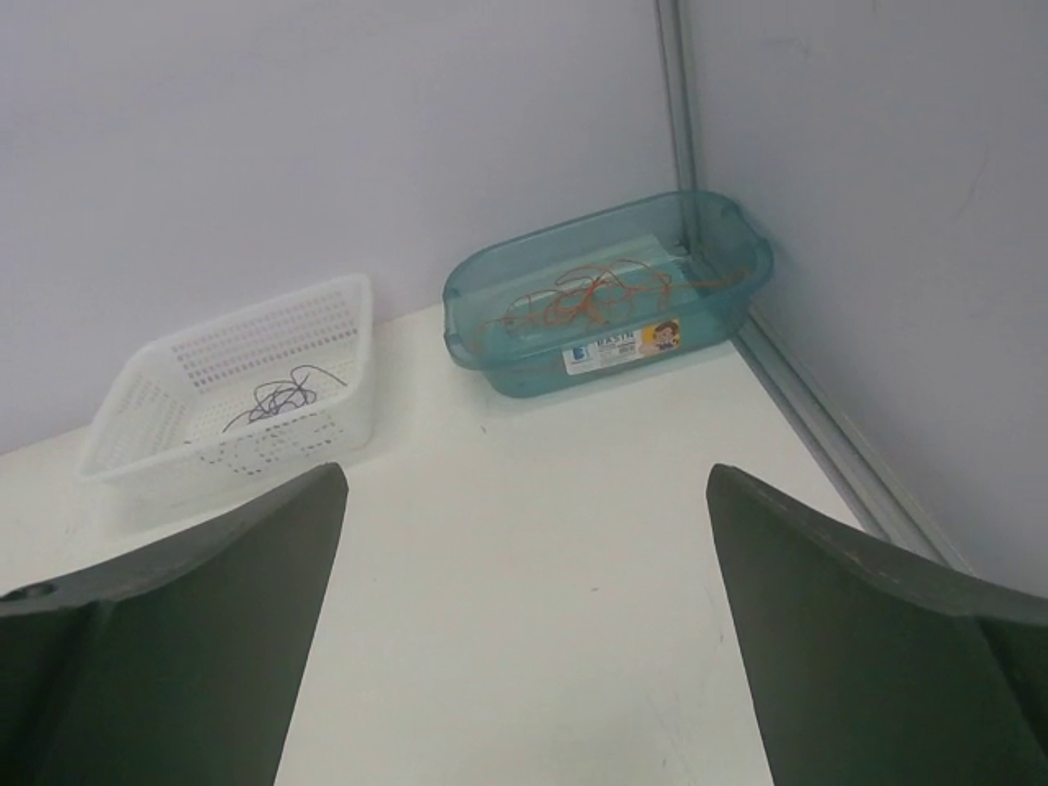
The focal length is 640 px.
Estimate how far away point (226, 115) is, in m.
0.730
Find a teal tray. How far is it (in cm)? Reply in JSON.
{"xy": [634, 285], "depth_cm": 84.2}
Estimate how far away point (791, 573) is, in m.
0.102
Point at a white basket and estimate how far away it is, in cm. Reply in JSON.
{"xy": [148, 416], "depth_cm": 82.5}
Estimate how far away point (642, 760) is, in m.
0.438
